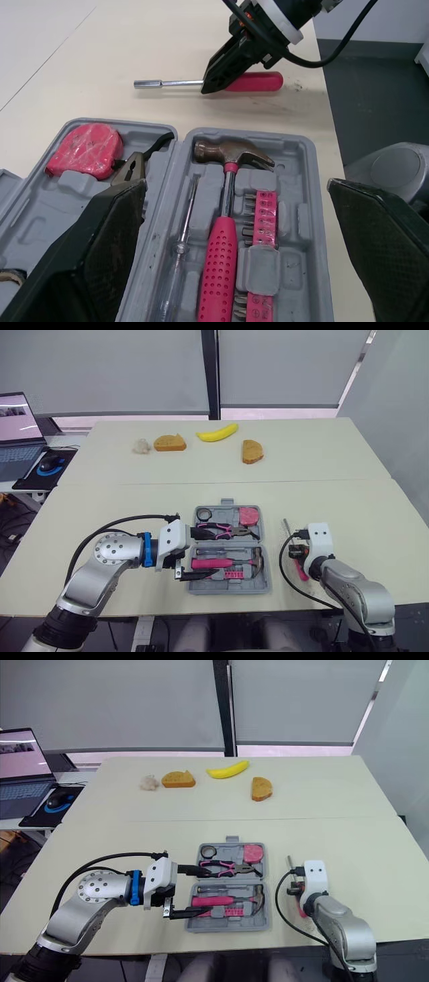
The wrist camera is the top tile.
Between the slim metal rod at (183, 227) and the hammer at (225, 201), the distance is 38 mm.
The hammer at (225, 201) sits 211 mm from the camera.
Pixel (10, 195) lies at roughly 212 mm from the camera.
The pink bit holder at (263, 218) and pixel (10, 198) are 202 mm apart.
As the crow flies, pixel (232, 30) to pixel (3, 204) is 252 mm.
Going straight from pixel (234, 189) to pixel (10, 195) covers 183 mm.
